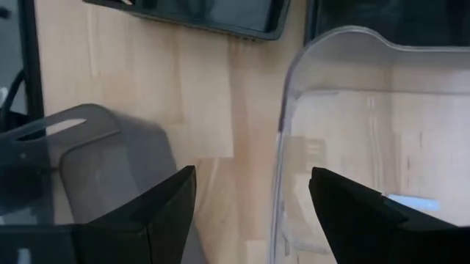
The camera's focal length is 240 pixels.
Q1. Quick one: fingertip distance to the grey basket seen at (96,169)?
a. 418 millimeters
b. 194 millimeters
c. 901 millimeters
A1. b.

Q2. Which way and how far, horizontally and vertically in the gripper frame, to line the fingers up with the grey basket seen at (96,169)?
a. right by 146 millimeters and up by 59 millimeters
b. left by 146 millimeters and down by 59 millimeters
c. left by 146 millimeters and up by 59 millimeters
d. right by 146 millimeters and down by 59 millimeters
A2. b.

